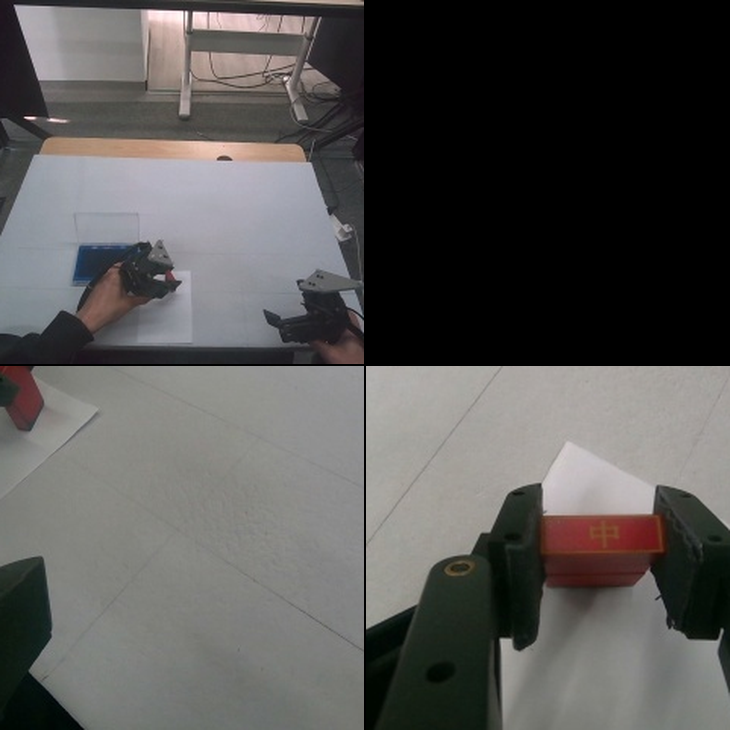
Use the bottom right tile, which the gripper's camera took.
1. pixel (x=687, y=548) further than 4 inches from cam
nope
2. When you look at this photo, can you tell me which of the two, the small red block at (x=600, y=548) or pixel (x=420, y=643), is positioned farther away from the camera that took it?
the small red block at (x=600, y=548)
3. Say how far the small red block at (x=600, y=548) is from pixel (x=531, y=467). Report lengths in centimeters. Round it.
6 centimeters
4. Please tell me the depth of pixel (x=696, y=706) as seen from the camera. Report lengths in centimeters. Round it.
12 centimeters
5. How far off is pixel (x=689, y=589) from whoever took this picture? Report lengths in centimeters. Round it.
8 centimeters
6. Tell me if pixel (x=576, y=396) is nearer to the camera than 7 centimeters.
nope
